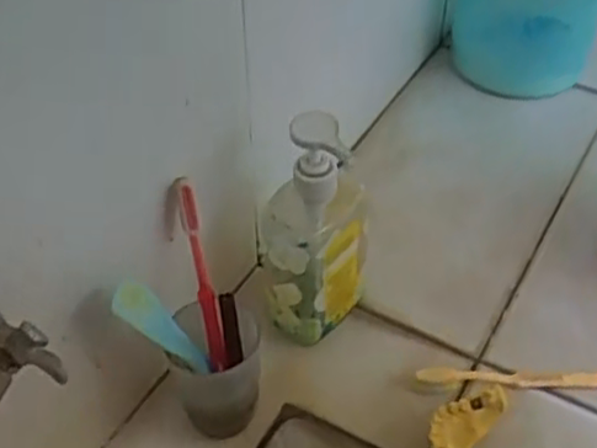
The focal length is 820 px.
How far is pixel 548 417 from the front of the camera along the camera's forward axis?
2.017 feet

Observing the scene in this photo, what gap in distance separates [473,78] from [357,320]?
0.372 m

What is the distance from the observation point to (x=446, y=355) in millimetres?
645

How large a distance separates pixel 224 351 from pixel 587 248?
348 millimetres

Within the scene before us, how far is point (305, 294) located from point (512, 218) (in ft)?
0.805

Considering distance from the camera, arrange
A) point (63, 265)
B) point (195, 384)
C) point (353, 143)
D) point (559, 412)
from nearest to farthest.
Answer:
point (63, 265) < point (195, 384) < point (559, 412) < point (353, 143)

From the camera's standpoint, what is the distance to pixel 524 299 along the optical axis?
68.4 cm

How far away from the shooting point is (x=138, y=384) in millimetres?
602

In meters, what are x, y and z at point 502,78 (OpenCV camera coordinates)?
(0.224, -0.160, 0.889)

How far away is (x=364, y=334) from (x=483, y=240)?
0.475 ft

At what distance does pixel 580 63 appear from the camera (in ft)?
2.808

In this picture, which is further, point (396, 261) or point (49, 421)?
point (396, 261)

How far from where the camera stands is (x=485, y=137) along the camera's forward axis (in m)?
0.845

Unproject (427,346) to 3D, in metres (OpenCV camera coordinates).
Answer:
(0.104, 0.098, 0.652)

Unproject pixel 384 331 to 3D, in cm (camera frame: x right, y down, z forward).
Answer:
(7.0, 8.7, 66.0)

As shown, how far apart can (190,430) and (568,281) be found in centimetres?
34.3

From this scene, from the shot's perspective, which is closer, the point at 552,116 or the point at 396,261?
the point at 396,261

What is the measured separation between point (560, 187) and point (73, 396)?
1.596ft

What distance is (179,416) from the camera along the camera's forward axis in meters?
0.604

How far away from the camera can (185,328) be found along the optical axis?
22.61 inches

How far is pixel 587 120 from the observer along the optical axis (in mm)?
857

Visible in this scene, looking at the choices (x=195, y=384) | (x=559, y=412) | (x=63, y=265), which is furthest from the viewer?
(x=559, y=412)

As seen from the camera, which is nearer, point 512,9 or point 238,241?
point 238,241
